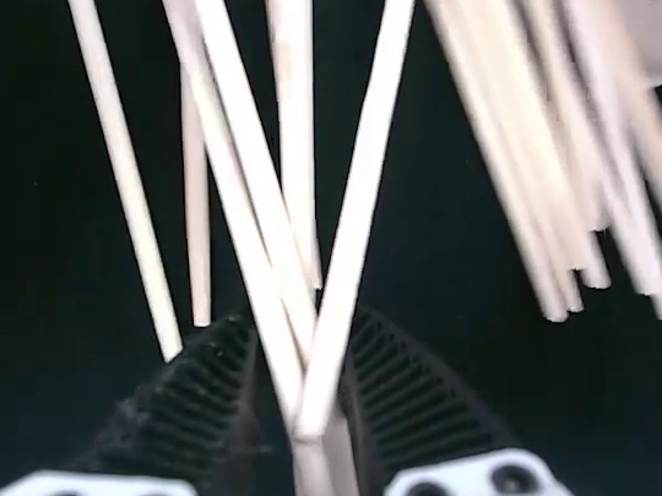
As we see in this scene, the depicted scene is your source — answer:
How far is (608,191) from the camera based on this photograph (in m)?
0.171

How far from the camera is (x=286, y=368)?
11.5 cm

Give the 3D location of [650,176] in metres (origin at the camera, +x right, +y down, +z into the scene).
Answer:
(0.099, -0.022, 0.171)

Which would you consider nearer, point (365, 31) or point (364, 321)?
point (364, 321)

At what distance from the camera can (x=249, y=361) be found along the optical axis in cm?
10.8

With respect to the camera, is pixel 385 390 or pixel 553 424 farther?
pixel 553 424

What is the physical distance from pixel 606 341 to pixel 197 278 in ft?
0.434

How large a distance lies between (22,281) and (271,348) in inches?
3.06

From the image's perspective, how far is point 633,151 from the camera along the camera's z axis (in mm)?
167

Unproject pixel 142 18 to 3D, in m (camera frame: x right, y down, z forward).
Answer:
(-0.049, -0.060, 0.145)

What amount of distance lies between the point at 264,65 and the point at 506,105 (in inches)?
2.77

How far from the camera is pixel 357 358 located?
0.109 meters

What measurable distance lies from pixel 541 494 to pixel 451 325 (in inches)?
3.89

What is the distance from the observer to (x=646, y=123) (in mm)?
163

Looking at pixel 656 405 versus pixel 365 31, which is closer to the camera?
pixel 365 31

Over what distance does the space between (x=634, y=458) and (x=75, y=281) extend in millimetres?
189

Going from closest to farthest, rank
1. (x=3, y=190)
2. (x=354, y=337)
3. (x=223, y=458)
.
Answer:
1. (x=223, y=458)
2. (x=354, y=337)
3. (x=3, y=190)

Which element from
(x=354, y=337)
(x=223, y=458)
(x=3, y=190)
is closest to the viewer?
(x=223, y=458)

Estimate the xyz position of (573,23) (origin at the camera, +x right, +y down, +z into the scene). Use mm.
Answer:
(69, -64, 156)

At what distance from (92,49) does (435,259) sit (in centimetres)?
11.0

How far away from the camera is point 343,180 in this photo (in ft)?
0.525

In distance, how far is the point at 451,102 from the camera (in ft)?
0.530

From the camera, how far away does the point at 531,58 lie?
0.160 m
